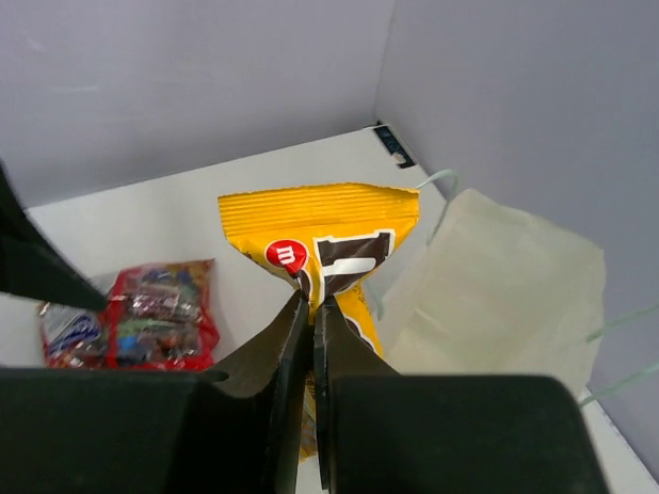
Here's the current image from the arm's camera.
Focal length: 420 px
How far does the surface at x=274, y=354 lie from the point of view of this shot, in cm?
It's about 8.9 centimetres away.
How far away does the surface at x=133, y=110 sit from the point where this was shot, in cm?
Depth: 61.2 centimetres.
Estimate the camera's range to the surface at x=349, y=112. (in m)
Somewhere near 0.791 metres.
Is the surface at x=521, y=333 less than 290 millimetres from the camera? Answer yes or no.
no
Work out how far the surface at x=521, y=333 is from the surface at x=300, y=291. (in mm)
Straight line: 350 millimetres.
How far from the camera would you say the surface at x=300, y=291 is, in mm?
Approximately 137 millimetres.
